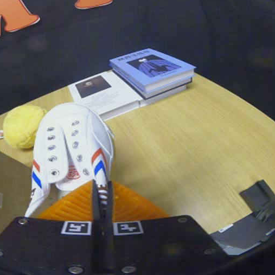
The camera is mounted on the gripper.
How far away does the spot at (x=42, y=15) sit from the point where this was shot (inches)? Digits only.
15.8
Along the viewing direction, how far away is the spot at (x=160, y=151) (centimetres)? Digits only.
33.3
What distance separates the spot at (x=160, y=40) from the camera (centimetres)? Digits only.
69.3
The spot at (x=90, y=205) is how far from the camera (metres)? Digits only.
0.104
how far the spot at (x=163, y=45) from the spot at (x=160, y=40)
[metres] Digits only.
0.029
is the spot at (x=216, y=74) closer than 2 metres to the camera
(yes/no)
Yes
